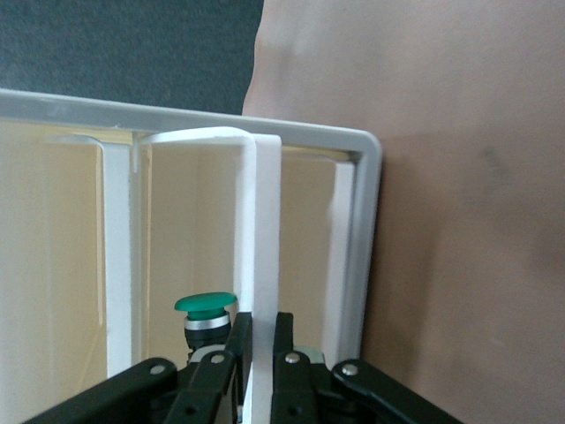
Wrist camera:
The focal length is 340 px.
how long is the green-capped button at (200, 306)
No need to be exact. approx. 1 inch
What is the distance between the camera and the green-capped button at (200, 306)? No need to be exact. approx. 6 inches
